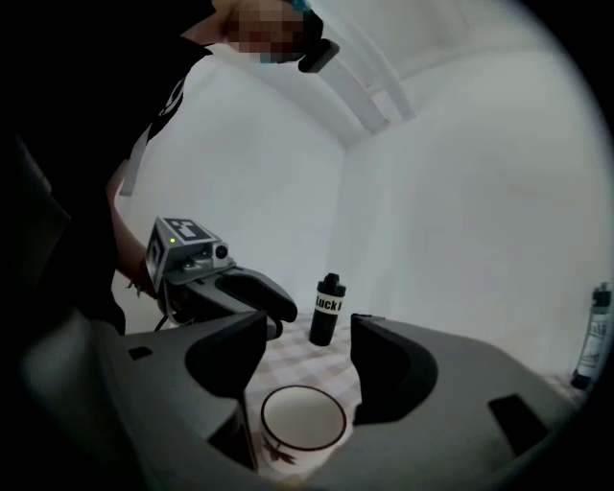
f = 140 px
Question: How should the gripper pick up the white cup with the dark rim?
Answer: Close the jaws gently around its sides and keep it upright in case there's something in it.

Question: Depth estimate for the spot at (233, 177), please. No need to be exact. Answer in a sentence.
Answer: The spot at (233, 177) is at a depth of 53 centimeters.

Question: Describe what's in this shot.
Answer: A gripper's jaws are over a white cup with a dark rim on a checkered tablecloth, with a black bottle behind it, another bottle off to the right, and a person in black holding a second gripper on the left.

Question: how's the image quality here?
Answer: A bit soft and hazy, with dark fisheye corners

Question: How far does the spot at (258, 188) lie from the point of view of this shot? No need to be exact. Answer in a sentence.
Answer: The spot at (258, 188) is at a depth of 59 centimeters.

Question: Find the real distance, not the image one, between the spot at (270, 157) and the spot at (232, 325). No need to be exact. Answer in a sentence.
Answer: As the crow flies, the spot at (270, 157) to the spot at (232, 325) is 73 centimeters.

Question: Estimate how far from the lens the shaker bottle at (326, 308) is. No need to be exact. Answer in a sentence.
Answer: The distance between the lens and the shaker bottle at (326, 308) is 38 centimeters.

